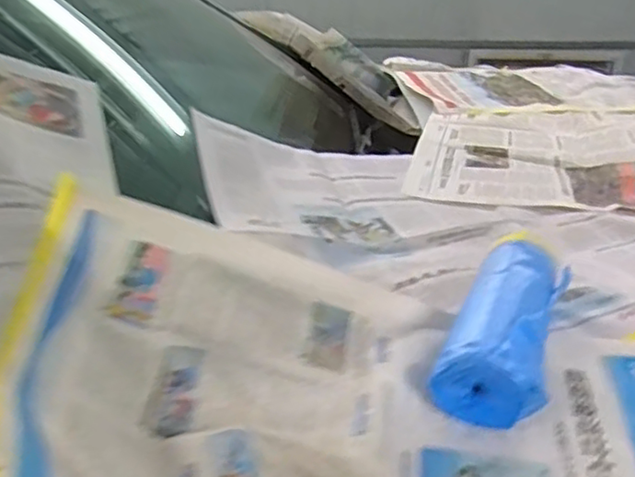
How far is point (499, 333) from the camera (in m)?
0.524
